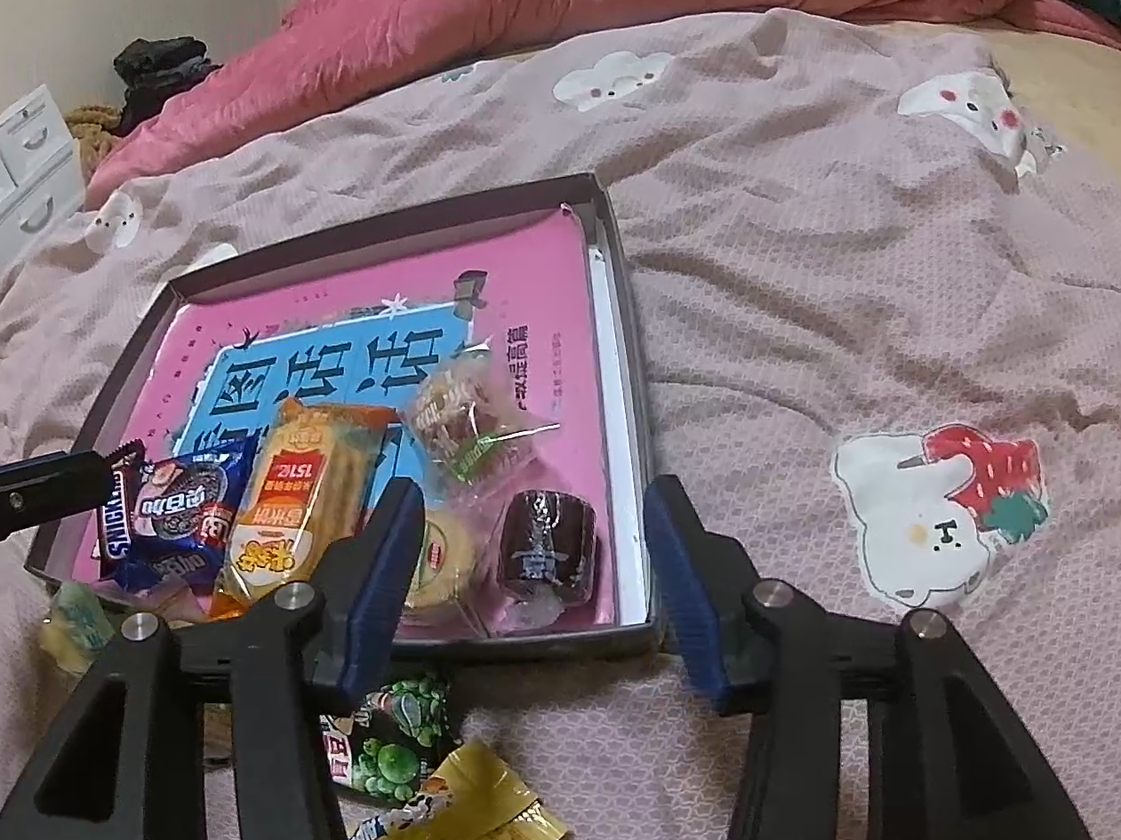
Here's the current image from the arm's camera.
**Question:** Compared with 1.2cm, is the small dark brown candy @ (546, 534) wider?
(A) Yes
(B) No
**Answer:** (A) Yes

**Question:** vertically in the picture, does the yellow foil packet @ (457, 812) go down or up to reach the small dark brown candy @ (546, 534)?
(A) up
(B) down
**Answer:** (A) up

